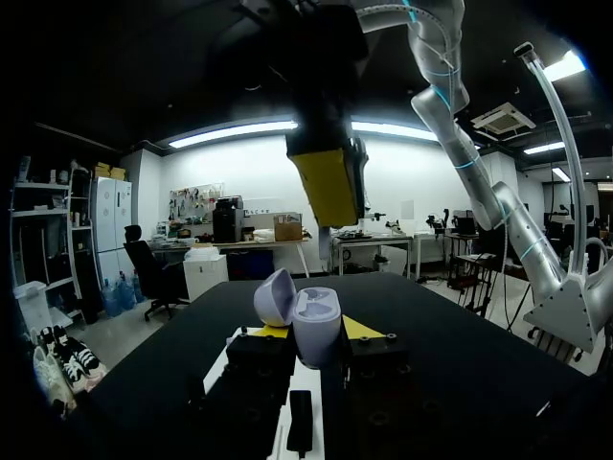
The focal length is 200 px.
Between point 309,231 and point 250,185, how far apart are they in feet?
3.989

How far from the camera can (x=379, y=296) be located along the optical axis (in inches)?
20.59

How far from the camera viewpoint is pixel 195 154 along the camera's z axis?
2.925 m

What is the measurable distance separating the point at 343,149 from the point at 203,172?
3724 mm

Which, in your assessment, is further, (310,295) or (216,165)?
(216,165)

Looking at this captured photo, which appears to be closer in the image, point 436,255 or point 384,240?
point 384,240

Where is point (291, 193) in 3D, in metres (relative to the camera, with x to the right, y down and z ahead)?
(-0.450, -0.752, 3.068)

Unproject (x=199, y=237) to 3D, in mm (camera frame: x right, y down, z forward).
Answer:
(-1957, -69, 2862)

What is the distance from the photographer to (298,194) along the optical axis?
3075 millimetres

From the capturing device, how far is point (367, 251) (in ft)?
10.695

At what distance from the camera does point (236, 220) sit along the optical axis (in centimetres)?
260.4

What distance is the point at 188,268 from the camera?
6.162ft

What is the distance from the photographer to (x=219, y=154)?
2.961 metres

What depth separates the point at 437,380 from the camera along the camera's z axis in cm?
18.6

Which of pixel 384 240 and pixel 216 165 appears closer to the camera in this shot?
pixel 384 240

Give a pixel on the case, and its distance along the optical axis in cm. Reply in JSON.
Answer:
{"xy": [316, 327], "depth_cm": 8.7}

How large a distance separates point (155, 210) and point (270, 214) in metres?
2.325

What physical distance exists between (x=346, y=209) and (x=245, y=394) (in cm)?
8.6
